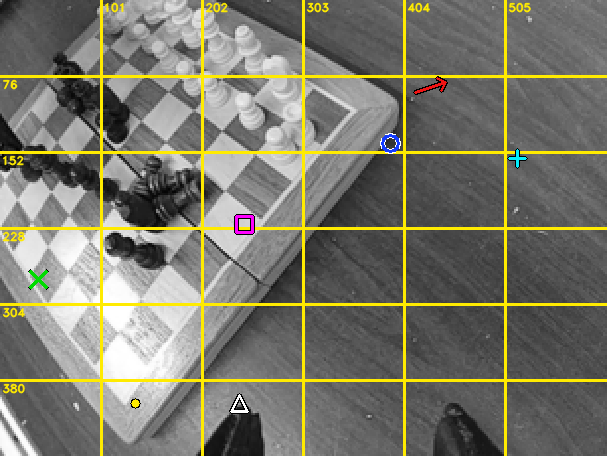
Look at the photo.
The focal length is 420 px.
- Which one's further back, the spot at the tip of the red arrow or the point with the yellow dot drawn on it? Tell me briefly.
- The spot at the tip of the red arrow is farther.
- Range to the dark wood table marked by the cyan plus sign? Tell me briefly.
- I'd estimate 25.4 cm.
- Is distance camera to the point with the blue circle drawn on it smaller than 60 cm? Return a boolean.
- true
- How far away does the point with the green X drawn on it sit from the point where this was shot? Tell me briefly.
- Its depth is about 26.8 cm.
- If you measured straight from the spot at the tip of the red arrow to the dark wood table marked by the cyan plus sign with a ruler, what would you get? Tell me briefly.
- I get 7.6 cm.
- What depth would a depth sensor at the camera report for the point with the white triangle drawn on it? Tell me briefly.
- The depth is 24.9 cm.
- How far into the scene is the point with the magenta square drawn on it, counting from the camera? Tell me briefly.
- Maybe 24.9 cm.
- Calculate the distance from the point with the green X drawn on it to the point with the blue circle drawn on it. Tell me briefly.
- They're about 27.6 cm apart.
